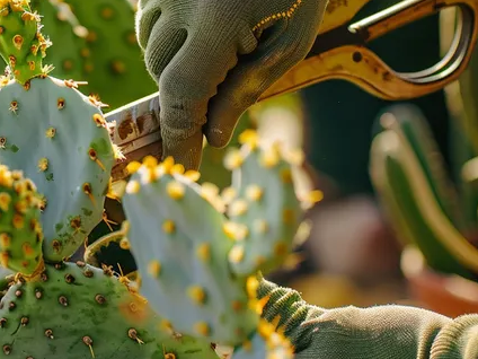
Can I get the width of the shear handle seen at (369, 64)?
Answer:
0.045 metres
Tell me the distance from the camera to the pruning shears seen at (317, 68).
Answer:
0.759 metres
